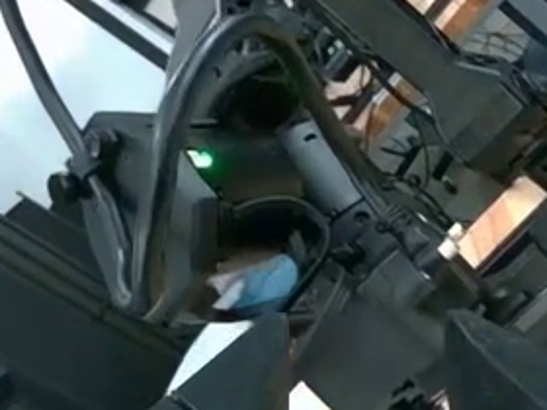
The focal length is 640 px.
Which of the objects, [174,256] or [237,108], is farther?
[237,108]

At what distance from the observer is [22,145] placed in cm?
383.4

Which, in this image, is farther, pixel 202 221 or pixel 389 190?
pixel 389 190

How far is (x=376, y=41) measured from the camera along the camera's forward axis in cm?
49.4

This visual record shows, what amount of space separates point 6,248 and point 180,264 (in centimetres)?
43.3

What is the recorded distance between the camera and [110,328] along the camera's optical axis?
61.1 centimetres

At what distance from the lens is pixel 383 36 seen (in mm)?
489

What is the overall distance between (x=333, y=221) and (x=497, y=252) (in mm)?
403

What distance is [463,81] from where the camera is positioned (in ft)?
1.58

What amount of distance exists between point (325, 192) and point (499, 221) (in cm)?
46.8

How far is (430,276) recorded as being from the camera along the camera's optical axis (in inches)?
8.46

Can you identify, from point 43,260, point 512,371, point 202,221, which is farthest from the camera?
point 43,260

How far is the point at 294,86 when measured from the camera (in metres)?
0.26

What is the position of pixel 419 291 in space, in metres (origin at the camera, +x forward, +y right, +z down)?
(0.210, 0.049, 0.029)

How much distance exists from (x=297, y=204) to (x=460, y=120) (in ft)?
0.96

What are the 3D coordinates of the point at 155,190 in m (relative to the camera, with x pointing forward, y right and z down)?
(0.210, -0.038, -0.004)

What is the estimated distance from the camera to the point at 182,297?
21.9 cm

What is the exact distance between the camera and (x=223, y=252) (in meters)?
0.22

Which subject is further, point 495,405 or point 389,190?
point 389,190

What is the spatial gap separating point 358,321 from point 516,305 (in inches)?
2.51

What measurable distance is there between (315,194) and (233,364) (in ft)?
0.56

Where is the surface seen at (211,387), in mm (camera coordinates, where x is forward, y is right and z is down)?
(77, -7, 22)

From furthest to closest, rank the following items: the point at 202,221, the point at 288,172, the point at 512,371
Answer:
1. the point at 288,172
2. the point at 202,221
3. the point at 512,371
